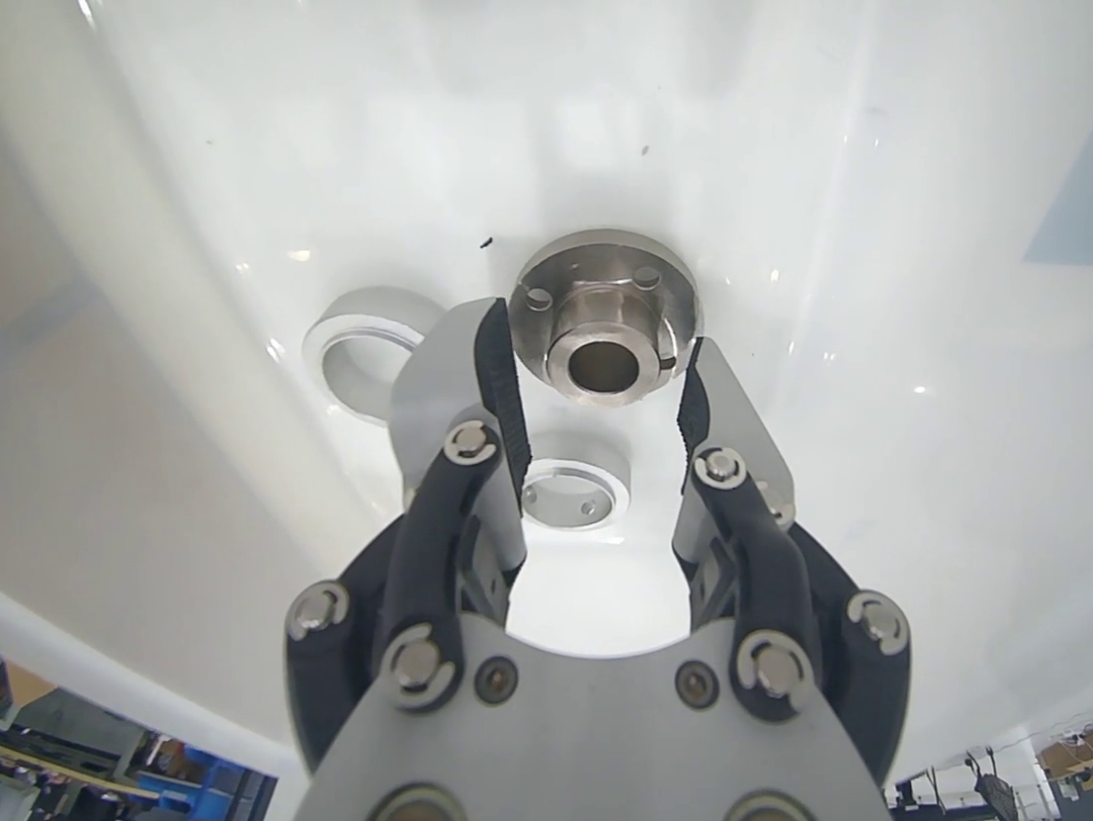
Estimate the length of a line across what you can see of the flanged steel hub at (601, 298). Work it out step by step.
Real span: about 4.7 cm
Edges: (588, 231), (622, 405)
Span in pixels = sqrt((622 - 588)^2 + (405 - 231)^2) = 177 px
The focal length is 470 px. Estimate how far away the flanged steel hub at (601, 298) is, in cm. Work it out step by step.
Distance from the camera = focal length * real span / span in pixels = 470 * 4.7 / 177 = 12.5 cm
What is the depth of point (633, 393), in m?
0.128
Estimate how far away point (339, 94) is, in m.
0.107
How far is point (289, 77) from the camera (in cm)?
10.5
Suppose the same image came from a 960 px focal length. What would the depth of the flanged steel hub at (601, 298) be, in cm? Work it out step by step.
Distance from the camera = focal length * real span / span in pixels = 960 * 4.7 / 177 = 25.5 cm
